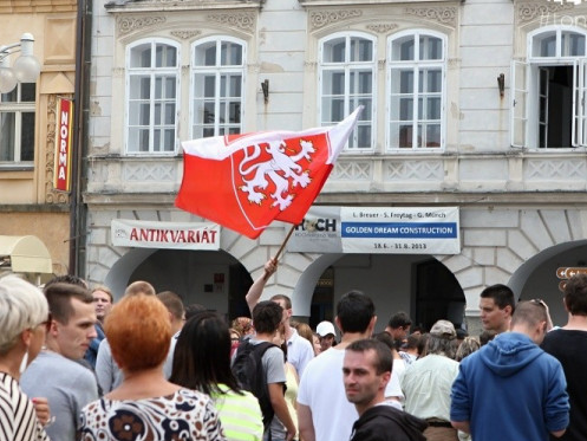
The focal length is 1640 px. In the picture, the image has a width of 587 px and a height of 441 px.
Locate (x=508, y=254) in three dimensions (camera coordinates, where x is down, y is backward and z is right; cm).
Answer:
(56, -2711, 355)

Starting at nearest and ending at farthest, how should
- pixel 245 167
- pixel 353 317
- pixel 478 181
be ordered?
pixel 353 317 < pixel 245 167 < pixel 478 181

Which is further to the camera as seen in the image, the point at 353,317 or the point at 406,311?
the point at 406,311

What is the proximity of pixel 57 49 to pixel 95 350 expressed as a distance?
65.5 ft

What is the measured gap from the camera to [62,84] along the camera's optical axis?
2963 cm

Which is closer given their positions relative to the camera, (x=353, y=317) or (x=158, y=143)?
(x=353, y=317)

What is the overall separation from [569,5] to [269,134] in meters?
11.5

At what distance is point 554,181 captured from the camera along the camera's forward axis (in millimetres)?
26785

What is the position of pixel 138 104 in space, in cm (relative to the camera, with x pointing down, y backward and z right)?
(-205, -2915, -274)

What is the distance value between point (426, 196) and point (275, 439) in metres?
15.8

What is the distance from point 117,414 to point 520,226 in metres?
21.3

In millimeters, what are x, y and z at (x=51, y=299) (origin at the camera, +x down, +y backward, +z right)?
(358, -7445, -1097)

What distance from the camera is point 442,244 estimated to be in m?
27.4

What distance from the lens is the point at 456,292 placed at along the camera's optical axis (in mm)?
30536

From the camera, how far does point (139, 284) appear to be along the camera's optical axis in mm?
10218

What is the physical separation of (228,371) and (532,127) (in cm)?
2000

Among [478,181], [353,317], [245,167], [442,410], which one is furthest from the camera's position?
[478,181]

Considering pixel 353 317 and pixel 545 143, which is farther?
pixel 545 143

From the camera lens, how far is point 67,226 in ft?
97.2

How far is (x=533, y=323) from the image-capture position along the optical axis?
969cm

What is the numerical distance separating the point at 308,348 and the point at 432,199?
517 inches

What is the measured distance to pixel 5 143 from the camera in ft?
99.6

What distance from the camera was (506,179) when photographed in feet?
88.5
